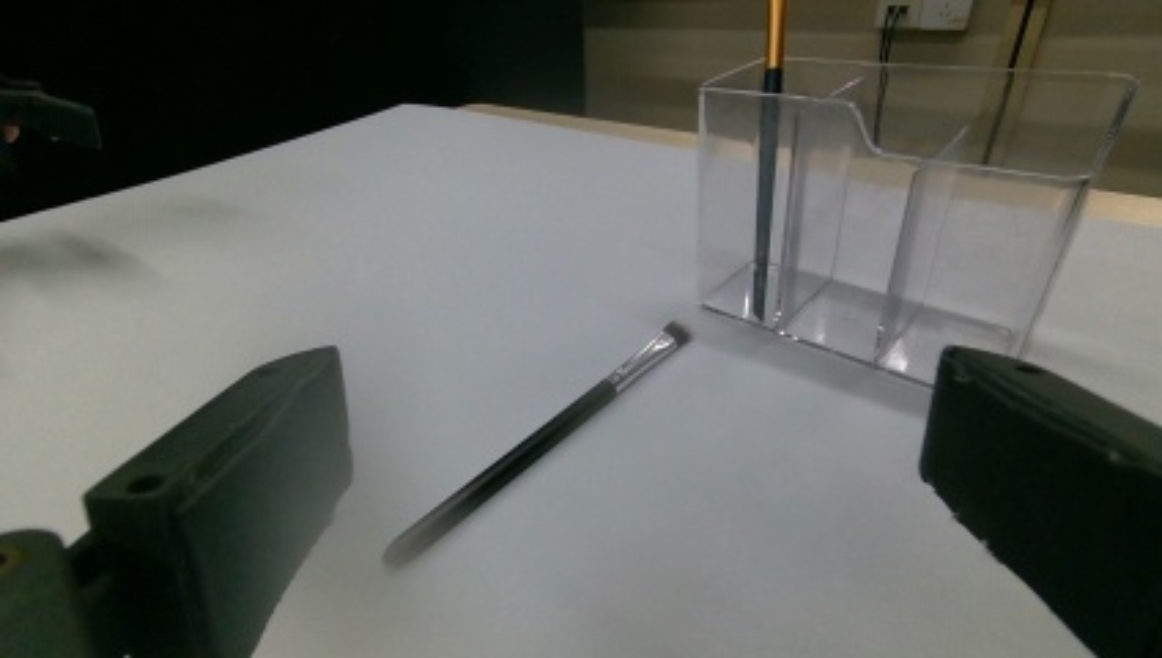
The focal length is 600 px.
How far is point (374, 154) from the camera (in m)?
0.545
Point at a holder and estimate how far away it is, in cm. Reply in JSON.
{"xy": [938, 160], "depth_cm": 18.4}
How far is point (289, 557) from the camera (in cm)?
7.1
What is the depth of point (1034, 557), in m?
0.073
